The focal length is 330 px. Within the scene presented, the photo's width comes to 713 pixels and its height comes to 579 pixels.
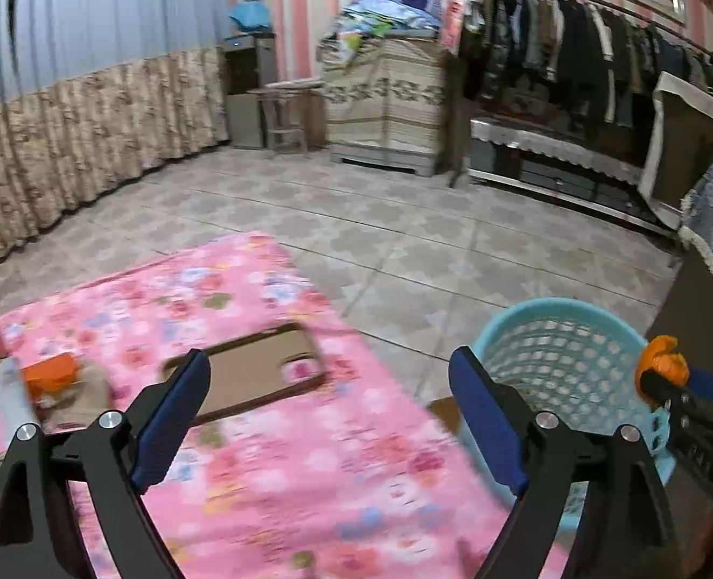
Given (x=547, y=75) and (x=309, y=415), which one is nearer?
(x=309, y=415)

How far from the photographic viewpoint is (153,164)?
2.146 m

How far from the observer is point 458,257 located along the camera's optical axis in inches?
50.14

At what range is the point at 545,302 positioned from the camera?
0.314m

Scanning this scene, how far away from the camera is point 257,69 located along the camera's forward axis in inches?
84.05

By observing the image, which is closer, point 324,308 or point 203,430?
point 203,430

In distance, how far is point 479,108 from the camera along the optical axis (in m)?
1.735

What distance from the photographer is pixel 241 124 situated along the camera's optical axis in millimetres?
2465

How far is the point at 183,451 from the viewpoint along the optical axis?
214mm

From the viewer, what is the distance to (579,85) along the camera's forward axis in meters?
1.182

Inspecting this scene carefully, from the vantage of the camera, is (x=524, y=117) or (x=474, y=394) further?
(x=524, y=117)

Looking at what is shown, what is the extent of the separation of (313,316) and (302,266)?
90.6cm

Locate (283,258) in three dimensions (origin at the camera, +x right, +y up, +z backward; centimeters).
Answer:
(-9.6, 4.1, -43.0)

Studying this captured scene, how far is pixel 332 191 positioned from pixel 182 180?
1134 mm

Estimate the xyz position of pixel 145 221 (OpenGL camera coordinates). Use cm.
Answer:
(-115.2, 35.8, -153.1)

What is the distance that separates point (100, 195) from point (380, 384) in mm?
2629

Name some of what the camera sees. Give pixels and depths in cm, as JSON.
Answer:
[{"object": "basket", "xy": [559, 352], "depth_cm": 34.1}, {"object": "pink cloth", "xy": [328, 487], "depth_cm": 19.9}]

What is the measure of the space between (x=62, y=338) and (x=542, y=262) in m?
1.503
